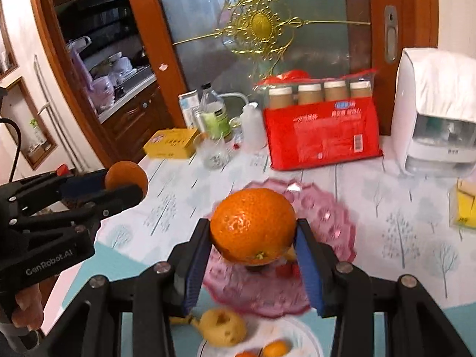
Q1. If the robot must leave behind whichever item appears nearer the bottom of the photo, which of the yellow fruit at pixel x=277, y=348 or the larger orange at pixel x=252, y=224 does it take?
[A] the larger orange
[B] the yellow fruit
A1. A

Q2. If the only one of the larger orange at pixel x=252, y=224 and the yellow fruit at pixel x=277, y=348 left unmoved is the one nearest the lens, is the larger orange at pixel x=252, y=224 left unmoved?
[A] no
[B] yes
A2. B

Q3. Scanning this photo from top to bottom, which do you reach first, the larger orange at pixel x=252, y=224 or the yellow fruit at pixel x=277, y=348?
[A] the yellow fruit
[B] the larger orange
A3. B

